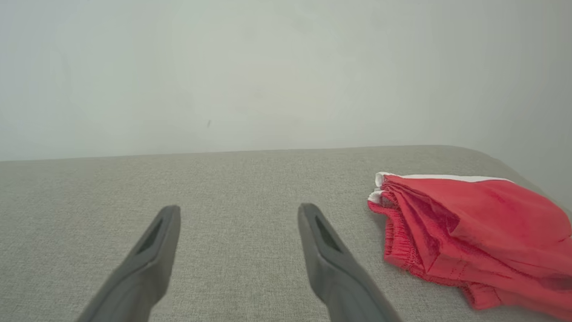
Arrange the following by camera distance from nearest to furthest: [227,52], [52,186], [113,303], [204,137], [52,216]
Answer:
[113,303] < [52,216] < [52,186] < [227,52] < [204,137]

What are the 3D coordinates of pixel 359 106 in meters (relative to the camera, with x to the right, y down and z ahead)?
(0.142, -0.104, 0.617)

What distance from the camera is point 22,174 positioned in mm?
400

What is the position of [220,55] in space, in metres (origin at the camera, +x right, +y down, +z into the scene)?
(-0.124, -0.195, 0.567)

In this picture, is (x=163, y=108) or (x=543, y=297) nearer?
(x=543, y=297)

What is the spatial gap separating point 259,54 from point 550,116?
581mm

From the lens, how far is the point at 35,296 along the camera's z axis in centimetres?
20.5

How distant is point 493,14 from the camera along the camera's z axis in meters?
0.565

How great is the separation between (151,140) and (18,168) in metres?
0.250

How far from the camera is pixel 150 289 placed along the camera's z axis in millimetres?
73

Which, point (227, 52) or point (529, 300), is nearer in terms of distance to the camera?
point (529, 300)

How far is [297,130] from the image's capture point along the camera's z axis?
62.9 cm

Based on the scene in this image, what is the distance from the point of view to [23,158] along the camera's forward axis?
62.4 centimetres

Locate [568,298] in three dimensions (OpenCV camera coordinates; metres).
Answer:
(0.182, 0.088, 0.191)

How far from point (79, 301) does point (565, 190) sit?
3.065 feet

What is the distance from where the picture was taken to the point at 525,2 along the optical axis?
55.9 centimetres

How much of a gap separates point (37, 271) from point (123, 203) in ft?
0.368

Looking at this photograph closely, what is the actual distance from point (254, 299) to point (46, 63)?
636mm

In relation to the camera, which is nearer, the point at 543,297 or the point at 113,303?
the point at 113,303

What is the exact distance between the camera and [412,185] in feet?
0.910

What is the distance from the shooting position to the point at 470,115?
0.632 meters

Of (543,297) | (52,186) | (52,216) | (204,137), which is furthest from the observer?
(204,137)

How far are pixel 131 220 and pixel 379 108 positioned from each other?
503mm
